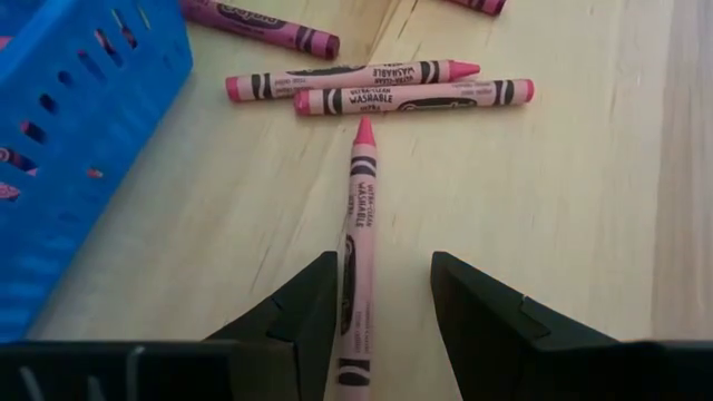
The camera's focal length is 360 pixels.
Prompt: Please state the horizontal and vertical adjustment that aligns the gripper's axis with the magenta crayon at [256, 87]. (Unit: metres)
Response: left 0.045 metres / up 0.049 metres

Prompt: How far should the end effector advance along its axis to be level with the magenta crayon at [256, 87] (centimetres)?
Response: approximately 3.8 centimetres

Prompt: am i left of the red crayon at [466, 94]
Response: yes

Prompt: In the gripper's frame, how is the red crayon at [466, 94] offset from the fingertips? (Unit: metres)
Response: right 0.029 metres / up 0.047 metres / forward 0.037 metres

